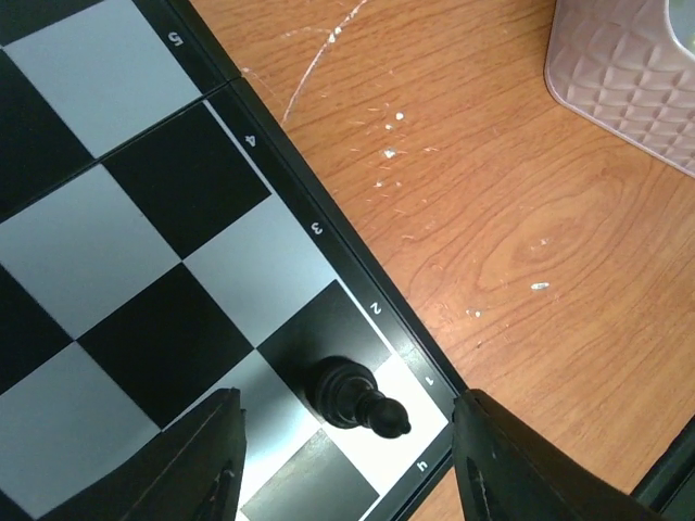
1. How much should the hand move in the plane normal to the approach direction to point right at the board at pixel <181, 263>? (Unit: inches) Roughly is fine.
2 in left; 1 in up
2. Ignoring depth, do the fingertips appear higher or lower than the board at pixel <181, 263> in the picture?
lower
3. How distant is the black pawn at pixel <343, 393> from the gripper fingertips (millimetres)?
25 mm
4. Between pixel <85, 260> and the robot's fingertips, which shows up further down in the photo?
the robot's fingertips
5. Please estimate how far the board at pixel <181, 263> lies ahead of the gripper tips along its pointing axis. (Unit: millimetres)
30 mm
